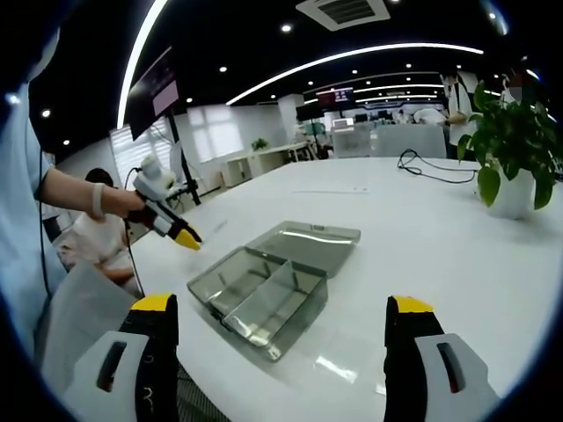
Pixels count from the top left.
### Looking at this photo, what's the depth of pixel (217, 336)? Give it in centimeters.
19.2 cm

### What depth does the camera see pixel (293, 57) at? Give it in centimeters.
313.3 cm

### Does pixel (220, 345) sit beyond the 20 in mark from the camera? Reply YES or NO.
NO

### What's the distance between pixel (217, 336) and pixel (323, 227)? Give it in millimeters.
246 mm

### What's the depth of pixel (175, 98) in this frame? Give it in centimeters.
62.3 cm

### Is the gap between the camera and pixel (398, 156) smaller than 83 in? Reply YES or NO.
YES

